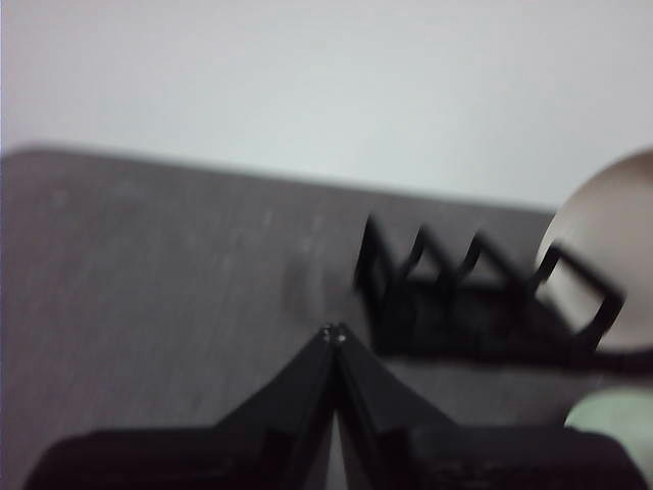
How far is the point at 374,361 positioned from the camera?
0.344ft

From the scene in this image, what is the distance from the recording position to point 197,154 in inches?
28.48

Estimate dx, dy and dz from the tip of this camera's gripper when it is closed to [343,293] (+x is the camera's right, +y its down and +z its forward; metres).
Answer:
(0.009, 0.020, 0.315)

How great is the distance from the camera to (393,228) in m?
0.627

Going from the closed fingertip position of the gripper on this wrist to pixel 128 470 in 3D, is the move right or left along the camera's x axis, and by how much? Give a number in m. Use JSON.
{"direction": "left", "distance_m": 0.023}

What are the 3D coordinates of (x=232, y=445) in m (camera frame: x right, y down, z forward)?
(-0.012, 0.024, 0.055)

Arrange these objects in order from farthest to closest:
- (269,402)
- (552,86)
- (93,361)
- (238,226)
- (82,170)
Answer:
(552,86) > (82,170) > (238,226) > (93,361) > (269,402)

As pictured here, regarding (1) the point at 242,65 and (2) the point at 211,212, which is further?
(1) the point at 242,65

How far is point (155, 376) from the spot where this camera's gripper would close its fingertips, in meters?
0.226

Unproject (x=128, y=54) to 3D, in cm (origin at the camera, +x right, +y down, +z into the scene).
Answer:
(-28.6, -26.5, 64.7)

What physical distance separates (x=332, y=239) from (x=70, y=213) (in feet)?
0.948

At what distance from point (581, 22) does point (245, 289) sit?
59.6 centimetres

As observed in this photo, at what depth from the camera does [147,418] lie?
0.924 ft

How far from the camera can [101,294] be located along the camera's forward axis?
38.4cm

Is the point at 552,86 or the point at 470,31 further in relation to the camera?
the point at 552,86

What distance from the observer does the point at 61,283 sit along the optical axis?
1.279 feet

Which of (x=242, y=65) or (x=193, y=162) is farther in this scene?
(x=193, y=162)

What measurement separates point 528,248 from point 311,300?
361 millimetres

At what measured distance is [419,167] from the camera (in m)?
0.759

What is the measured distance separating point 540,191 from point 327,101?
0.399 metres

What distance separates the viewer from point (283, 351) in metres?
0.356

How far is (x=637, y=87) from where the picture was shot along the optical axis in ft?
2.295

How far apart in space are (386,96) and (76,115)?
1.500ft

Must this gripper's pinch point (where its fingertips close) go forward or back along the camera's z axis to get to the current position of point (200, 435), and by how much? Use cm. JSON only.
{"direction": "back", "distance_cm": 7.6}

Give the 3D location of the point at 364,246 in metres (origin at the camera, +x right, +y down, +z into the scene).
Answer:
(0.029, 0.001, 0.440)

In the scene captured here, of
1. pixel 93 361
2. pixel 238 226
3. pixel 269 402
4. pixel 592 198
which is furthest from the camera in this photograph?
pixel 238 226

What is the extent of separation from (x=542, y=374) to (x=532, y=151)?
481mm
